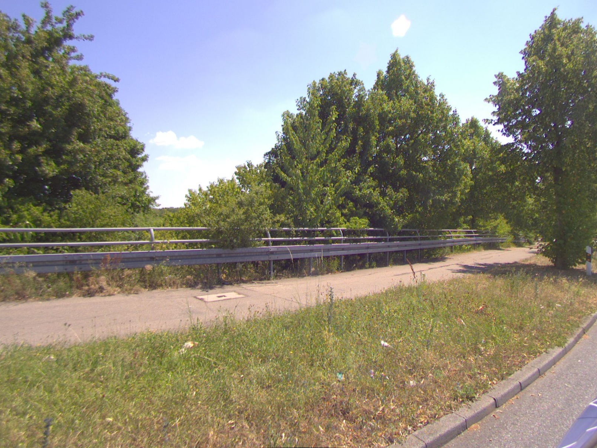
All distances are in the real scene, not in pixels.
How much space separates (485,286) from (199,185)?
7.39 meters

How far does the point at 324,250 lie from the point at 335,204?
12.5 feet

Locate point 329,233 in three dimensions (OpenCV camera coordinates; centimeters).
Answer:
(90, 26, 1060)

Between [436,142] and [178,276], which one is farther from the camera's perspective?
[436,142]

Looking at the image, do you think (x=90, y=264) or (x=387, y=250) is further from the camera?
(x=387, y=250)

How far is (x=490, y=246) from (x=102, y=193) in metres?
21.3

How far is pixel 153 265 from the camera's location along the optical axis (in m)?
7.11

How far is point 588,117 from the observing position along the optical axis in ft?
36.3

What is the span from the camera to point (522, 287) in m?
7.21

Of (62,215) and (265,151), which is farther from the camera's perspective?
(265,151)

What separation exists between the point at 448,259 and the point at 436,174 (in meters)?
3.37

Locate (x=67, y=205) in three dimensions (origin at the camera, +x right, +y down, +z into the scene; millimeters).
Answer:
(-4891, -373, 7943)

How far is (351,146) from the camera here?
13.4m

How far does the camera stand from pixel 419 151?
50.2ft

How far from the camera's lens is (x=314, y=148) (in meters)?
10.9

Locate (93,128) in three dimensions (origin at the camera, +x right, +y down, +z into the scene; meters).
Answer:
(-5.15, -2.32, 9.41)

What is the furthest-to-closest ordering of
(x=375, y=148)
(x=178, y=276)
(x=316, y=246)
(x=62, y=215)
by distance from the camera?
(x=375, y=148) → (x=316, y=246) → (x=62, y=215) → (x=178, y=276)

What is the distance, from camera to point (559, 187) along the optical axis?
1199 centimetres

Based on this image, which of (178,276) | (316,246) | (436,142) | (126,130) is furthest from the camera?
(436,142)

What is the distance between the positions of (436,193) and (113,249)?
1165 centimetres

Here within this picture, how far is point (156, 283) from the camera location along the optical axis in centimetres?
709

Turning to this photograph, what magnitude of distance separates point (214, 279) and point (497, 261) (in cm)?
1123

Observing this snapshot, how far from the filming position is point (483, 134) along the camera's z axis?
25.0 m
